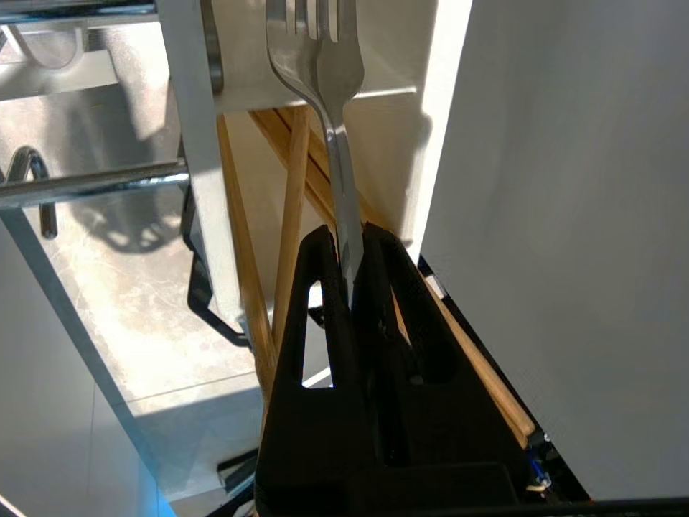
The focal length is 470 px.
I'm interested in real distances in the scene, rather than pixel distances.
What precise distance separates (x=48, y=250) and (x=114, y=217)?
14.0 centimetres

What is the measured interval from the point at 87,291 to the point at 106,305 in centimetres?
5.0

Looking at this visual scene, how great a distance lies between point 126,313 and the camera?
948mm

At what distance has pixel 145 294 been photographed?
930 millimetres

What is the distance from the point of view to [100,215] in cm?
79.8

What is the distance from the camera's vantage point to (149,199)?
812 millimetres

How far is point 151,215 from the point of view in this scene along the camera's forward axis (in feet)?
2.719

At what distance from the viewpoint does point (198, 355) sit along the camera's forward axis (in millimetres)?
1090

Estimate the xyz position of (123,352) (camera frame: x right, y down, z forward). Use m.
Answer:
(-0.497, 0.211, 1.016)

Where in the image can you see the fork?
(321, 65)

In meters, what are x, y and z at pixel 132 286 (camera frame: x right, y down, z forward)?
(-0.426, 0.055, 0.910)

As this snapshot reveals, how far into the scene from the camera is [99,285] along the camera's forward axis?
34.78 inches

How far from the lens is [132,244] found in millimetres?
853
